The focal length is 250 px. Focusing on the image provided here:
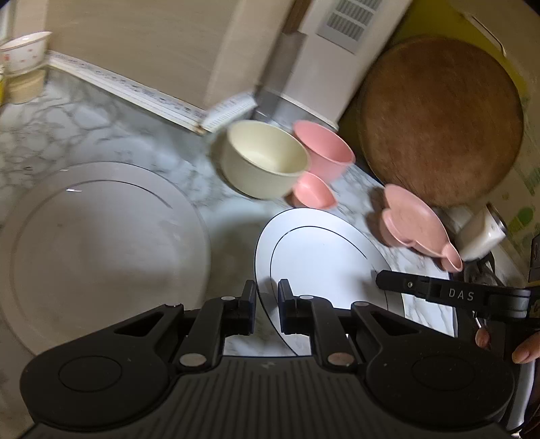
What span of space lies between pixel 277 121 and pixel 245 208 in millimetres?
260

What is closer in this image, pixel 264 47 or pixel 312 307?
pixel 312 307

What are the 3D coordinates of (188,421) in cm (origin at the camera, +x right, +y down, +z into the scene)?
(-1.6, 4.0, 3.8)

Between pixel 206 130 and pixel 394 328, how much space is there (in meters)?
0.277

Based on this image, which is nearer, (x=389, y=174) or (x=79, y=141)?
(x=79, y=141)

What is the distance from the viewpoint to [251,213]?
0.992 ft

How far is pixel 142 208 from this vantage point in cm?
23.2

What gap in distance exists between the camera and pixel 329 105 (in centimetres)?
43.3

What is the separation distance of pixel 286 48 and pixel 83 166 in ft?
1.062

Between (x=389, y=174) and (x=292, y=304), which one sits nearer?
(x=292, y=304)

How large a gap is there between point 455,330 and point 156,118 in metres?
0.560

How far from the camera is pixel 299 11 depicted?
0.257 m

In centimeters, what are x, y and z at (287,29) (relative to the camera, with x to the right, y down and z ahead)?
(2.9, -28.0, 28.2)

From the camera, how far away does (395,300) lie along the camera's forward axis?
8.15 inches

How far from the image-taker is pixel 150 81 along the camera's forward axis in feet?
0.864

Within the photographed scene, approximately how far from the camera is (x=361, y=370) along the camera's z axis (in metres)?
0.055

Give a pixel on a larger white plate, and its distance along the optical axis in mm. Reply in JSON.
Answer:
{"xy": [101, 250], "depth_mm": 198}

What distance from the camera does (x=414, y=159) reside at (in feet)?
1.405
